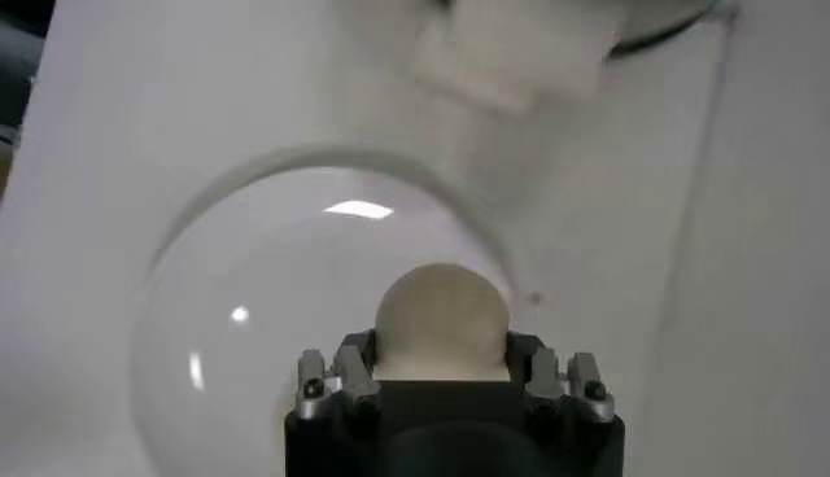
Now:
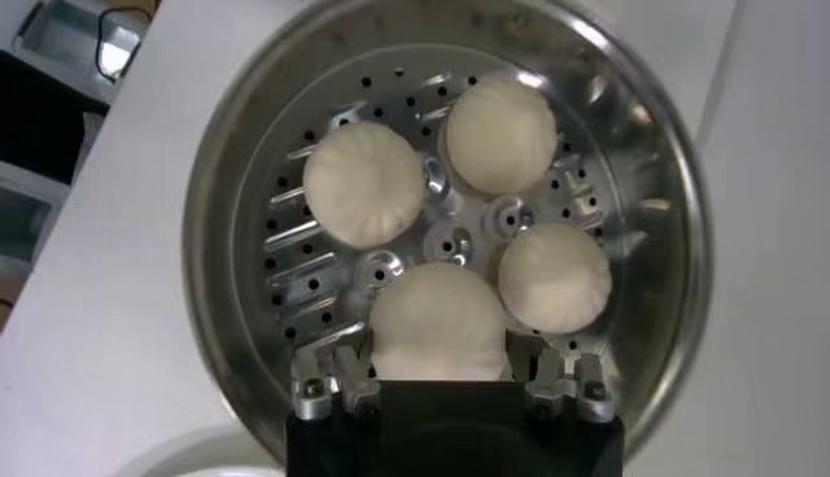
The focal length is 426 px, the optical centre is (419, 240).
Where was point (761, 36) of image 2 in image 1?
out of view
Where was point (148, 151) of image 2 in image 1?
out of view
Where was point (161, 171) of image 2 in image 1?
out of view
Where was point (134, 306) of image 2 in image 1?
[185, 30]
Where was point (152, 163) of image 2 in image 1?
out of view
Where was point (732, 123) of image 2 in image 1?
out of view
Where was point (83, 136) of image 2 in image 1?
out of view
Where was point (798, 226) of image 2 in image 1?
out of view
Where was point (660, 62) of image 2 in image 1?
out of view
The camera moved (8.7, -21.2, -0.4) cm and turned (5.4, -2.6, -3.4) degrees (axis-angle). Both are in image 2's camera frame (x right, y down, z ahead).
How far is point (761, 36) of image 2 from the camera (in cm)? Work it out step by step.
Same point in image 1: out of view, so can't triangulate
Depth by eye ≈ 52.2 cm
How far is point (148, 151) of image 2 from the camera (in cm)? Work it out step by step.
Same point in image 1: out of view, so can't triangulate
Depth by eye ≈ 39.0 cm
